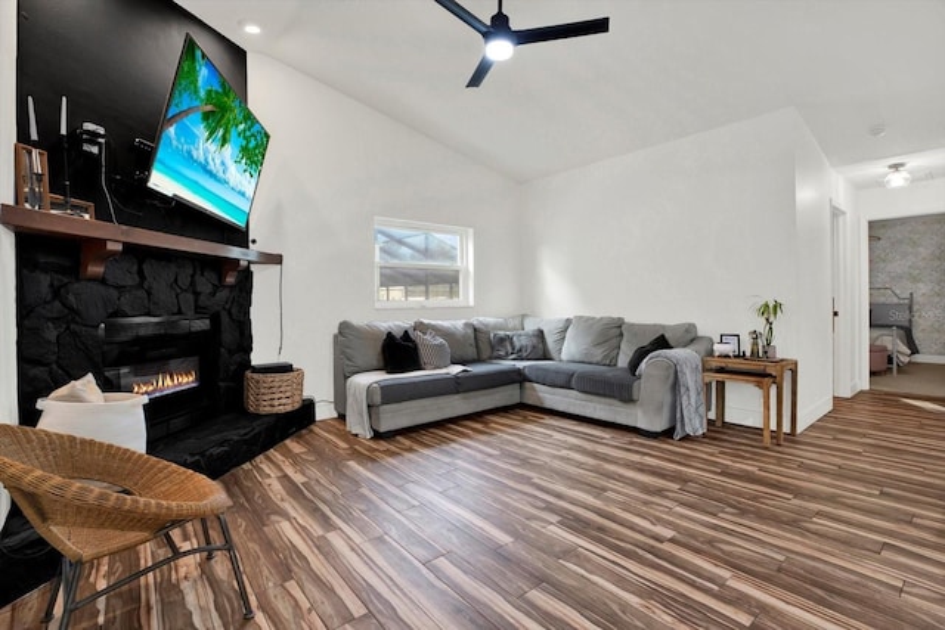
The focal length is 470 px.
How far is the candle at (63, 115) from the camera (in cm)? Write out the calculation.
Edge pixels: (63, 95), (63, 135)
Physical size ≈ 19.7 cm
Apparent size = 135 − 95 = 40 px
Depth = focal length × physical size / apparent size = 470 × 19.7 / 40 = 231.5 cm
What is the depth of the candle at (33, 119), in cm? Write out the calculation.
Edge pixels: (28, 95), (34, 142)
Physical size ≈ 21.6 cm
Apparent size = √((34 − 28)² + (142 − 95)²) = 47 px
Depth = focal length × physical size / apparent size = 470 × 21.6 / 47 = 216.0 cm
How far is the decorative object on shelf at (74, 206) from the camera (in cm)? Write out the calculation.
Edge pixels: (49, 201), (94, 211)
Physical size ≈ 22.2 cm
Apparent size = √((94 − 49)² + (211 − 201)²) = 46 px
Depth = focal length × physical size / apparent size = 470 × 22.2 / 46 = 226.8 cm
